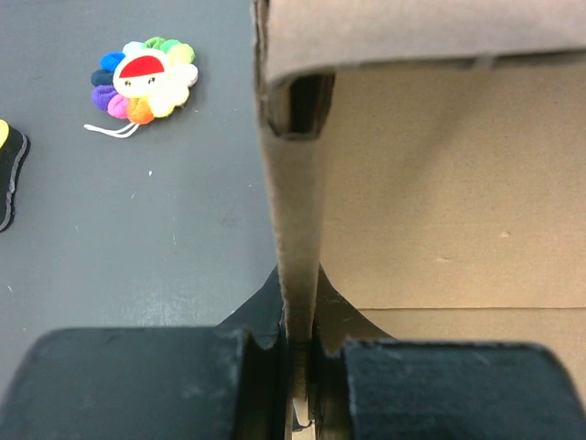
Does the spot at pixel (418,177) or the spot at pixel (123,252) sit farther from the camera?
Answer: The spot at pixel (123,252).
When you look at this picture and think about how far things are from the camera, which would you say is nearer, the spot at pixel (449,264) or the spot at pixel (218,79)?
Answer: The spot at pixel (449,264).
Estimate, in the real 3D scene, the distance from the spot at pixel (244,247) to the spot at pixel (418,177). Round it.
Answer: 13 cm.
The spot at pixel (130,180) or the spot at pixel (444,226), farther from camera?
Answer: The spot at pixel (130,180).
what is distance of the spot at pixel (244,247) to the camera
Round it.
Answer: 22 cm.
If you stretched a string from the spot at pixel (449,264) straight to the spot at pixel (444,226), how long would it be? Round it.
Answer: 3 cm.
